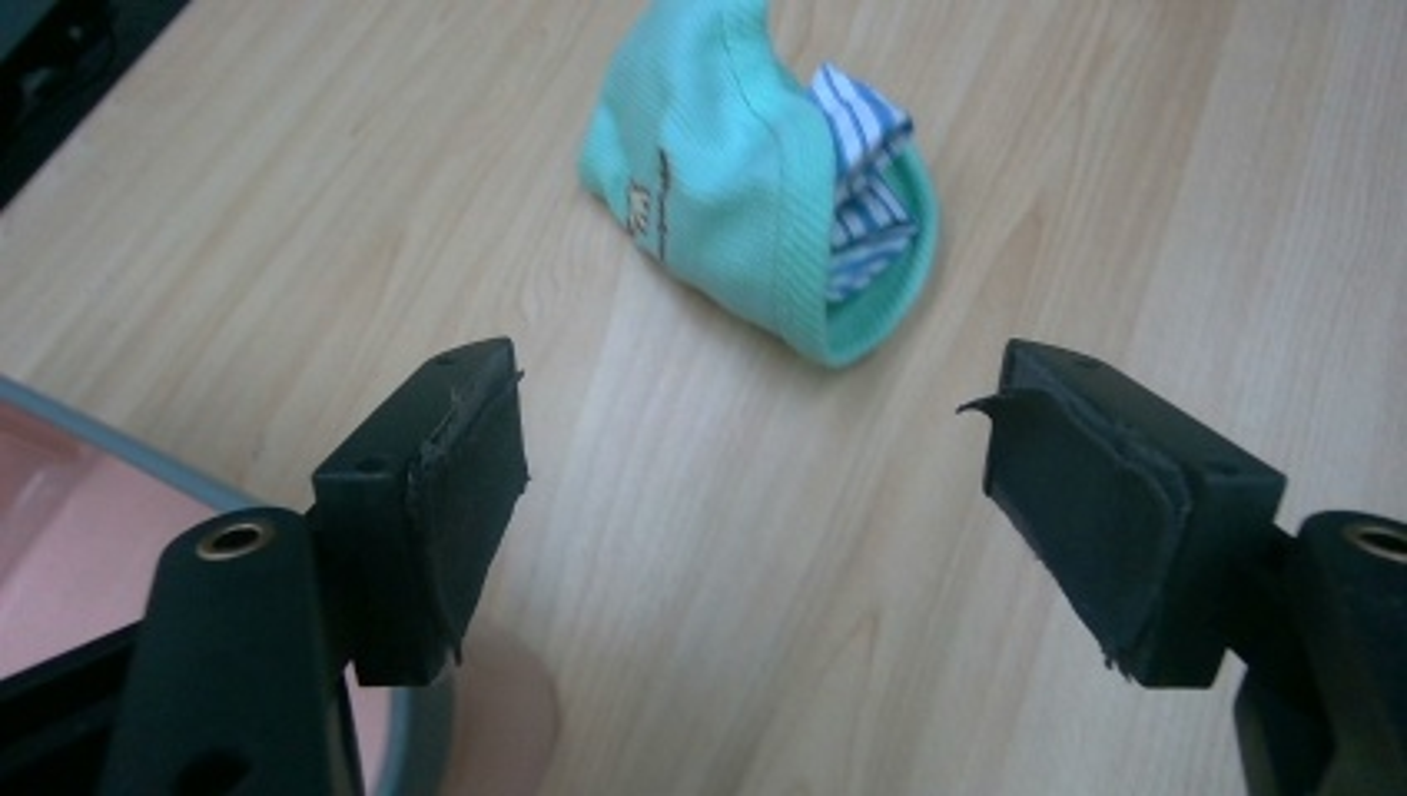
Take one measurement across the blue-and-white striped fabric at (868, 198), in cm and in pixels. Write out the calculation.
Physical span ≈ 5.9 cm
Opposite edges: (859, 81), (874, 276)
Span in the image = √((874 − 859)² + (276 − 81)²) = 196 px
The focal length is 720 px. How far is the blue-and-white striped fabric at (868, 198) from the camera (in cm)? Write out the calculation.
Distance = focal length × physical span / span in the image = 720 × 5.9 / 196 = 21.7 cm
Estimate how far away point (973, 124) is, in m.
0.260
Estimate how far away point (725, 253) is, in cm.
22.0
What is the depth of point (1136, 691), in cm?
18.0
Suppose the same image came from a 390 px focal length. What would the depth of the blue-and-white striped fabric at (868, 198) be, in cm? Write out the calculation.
Distance = focal length × physical span / span in the image = 390 × 5.9 / 196 = 11.7 cm
